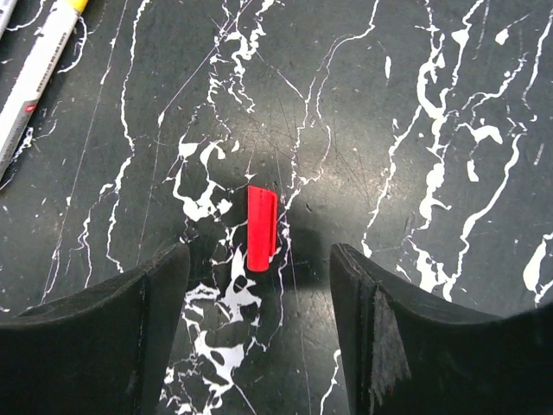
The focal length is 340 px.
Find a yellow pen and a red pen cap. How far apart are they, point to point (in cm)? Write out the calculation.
Yellow pen: at (39, 65), depth ≈ 15.4 cm
Red pen cap: at (262, 199), depth ≈ 16.3 cm
Gap across the image ≈ 11.9 cm
Depth gap = 16.3 − 15.4 = 0.9 cm
Distance = √(gap across the image² + depth gap²) = √(11.9² + 0.9²) = 11.9 cm
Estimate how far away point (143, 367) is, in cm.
9.3
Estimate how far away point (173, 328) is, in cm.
12.2
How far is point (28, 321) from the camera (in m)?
0.063
